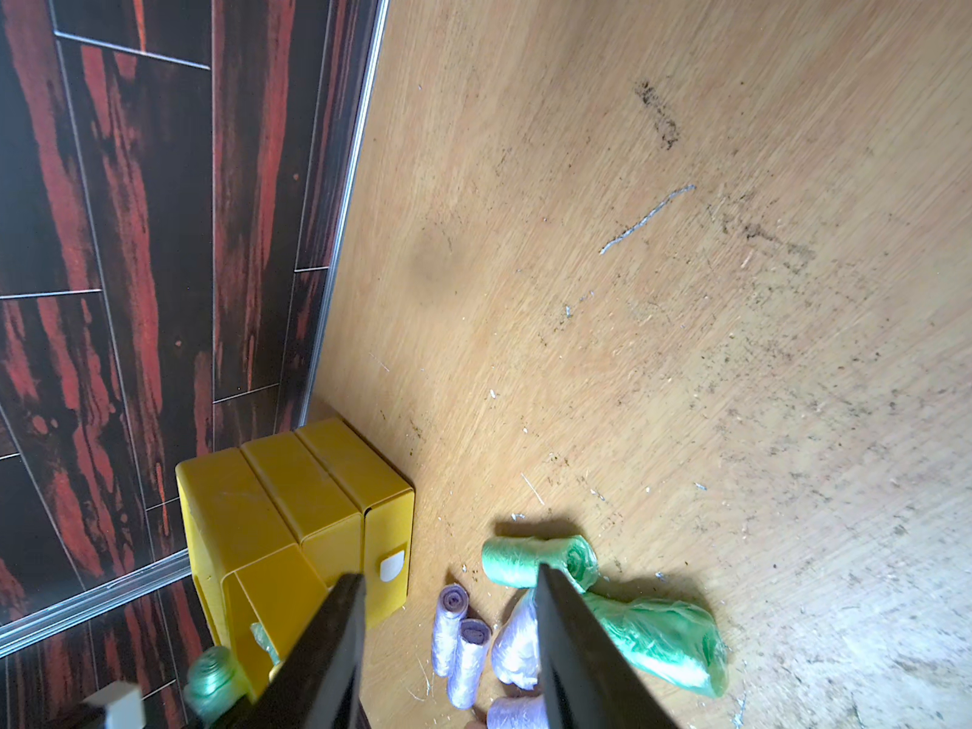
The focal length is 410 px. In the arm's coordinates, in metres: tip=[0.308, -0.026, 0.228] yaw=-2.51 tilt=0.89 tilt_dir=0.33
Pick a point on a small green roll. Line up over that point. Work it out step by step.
Small green roll: pixel (511, 555)
Spot straight below the gripper: (740, 398)
Gap right in the image ≈ -0.139 m
Gap up in the image ≈ -0.166 m
Image right, in the arm's axes = (cos(yaw), sin(yaw)) = (cos(-2.51), sin(-2.51)) = (-0.807, -0.590)
Image up, in the arm's axes = (-sin(yaw), cos(yaw)) = (0.590, -0.807)
Move = gap right × image right + gap up × image up = -0.139 × (-0.807, -0.590) + (-0.166) × (0.590, -0.807) = (0.014, 0.216) m
Target = tip + move = (0.308, -0.026) + (0.014, 0.216) = (0.322, 0.190) m
Length of the move = √(0.014² + 0.216²) = 0.216 m
Already lined up (within 0.02 m)? 0.216 ≥ 0.02, so no
